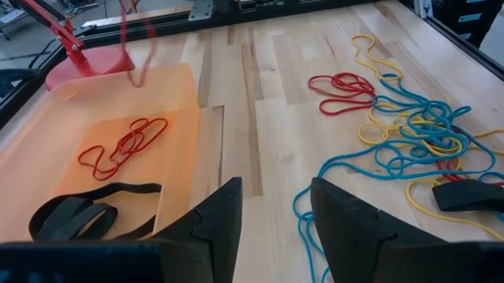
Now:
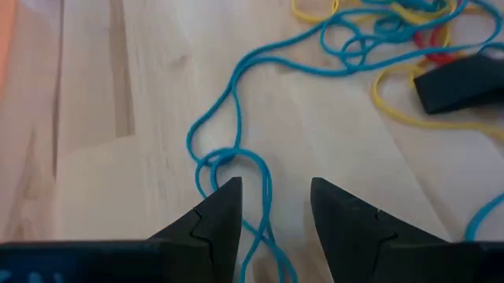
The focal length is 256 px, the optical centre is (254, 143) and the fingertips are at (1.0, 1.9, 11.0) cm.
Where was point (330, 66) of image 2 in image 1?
[379, 172]
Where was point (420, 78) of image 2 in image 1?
[436, 187]
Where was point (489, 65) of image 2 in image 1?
[483, 186]
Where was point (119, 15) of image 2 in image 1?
[254, 127]
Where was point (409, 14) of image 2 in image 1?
[432, 148]
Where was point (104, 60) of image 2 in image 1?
[245, 152]
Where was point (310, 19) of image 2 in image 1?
[369, 142]
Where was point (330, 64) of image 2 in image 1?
[379, 171]
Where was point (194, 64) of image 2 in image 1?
[297, 160]
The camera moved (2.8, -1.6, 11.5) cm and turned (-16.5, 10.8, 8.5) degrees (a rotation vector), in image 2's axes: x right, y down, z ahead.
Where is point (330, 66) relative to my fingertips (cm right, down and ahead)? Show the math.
In image 1: (379, 172)
Lens distortion: small, but there's too little parallax to triangulate reliably
Estimated depth ≈ 15.0 cm
Right of the camera = (x − centre x) × depth / focal length = (330 − 254) × 15.0 / 256 = 4.5 cm
Down from the camera = (y − centre y) × depth / focal length = (66 − 143) × 15.0 / 256 = -4.5 cm
Offset = (right, down, depth) − fingertips = (4.5, -4.5, 15.0) − (1.0, 1.9, 11.0) = (3.5, -6.4, 4.0) cm
Between the fingers? no
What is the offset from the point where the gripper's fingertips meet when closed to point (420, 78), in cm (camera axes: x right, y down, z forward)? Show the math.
In image 1: (436, 187)
Lens distortion: small
With the camera's turn undone = (436, 187) rotated by (16.5, -10.8, -8.5) degrees = (371, 91)
Parallax in x = 371 − 420 = -49 px
Pixels from centre = 371 − 254 = 117 px
Depth = (focal length × move right − pixels from centre × move ahead) / parallax = (256 × 2.8 − 117 × 11.5) / (-49) = (716.8 − 1345.5) / (-49) = -628.7 / (-49) = 12.8 cm
Right of the camera ≈ 8.4 cm
Down from the camera ≈ -3.4 cm
Offset = (right, down, depth) − fingertips = (8.4, -3.4, 12.8) − (1.0, 1.9, 11.0) = (7.4, -5.3, 1.8) cm
Between the fingers? no
